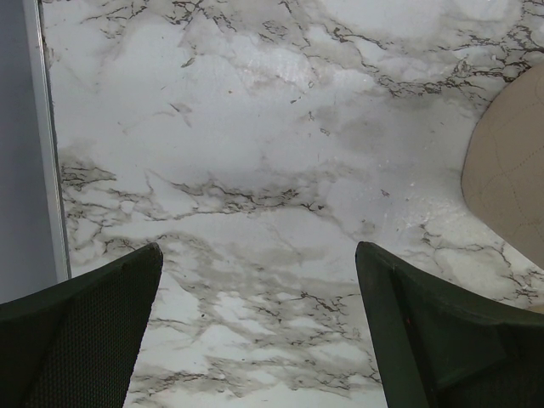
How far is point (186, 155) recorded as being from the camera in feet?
0.70

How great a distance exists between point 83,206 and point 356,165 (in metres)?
0.19

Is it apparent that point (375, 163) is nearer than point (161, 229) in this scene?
Yes

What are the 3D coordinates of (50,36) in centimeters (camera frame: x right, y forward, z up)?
(-13.7, 20.1, 10.5)

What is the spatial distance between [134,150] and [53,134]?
58 millimetres

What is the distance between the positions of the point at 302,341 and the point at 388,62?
0.646 feet

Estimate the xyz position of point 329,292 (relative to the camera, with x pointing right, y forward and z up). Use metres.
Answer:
(0.038, 0.234, -0.059)

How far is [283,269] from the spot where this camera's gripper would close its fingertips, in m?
0.09

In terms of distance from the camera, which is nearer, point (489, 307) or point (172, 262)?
point (489, 307)

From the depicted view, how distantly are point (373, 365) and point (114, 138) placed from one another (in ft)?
0.80

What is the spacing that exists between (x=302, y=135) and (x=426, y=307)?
139 millimetres

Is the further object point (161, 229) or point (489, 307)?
point (161, 229)

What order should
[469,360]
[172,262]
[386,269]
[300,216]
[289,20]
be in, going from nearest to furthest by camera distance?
[469,360] → [386,269] → [289,20] → [300,216] → [172,262]

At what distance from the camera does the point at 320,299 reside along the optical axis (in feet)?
0.78

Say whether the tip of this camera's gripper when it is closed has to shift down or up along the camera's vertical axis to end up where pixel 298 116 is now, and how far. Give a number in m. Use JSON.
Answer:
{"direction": "up", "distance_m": 0.073}

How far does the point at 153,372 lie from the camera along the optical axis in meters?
0.27

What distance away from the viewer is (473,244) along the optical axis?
0.697 ft

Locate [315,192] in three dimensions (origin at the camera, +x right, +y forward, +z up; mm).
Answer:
(26, 213, 10)

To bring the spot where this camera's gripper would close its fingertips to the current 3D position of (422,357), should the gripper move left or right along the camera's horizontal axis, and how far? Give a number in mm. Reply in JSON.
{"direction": "right", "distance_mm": 46}

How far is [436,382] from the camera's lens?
0.261 feet

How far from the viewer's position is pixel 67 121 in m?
0.22

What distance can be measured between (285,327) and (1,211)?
0.706 feet

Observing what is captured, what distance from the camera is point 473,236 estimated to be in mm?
211

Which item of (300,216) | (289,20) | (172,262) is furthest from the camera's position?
(172,262)

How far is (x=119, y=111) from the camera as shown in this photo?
0.21 metres

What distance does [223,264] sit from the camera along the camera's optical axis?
0.773 ft

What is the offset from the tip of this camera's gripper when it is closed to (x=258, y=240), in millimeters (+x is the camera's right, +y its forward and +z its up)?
(-4, 78, -4)
